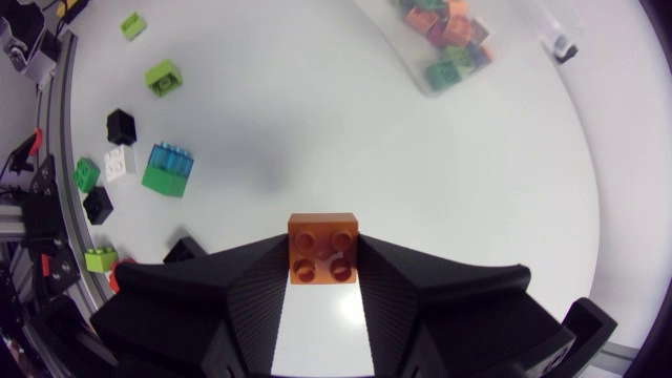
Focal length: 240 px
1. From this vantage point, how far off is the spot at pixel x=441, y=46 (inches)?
6.6 in.
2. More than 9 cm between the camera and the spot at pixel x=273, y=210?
Yep.
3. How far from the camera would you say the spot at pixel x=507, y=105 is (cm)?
Roughly 25.7 cm from the viewpoint.
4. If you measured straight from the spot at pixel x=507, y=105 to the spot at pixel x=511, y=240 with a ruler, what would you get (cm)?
About 18.7 cm apart.
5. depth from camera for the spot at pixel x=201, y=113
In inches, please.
Somewhere near 8.2 in.
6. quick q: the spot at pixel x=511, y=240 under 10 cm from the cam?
Nope.
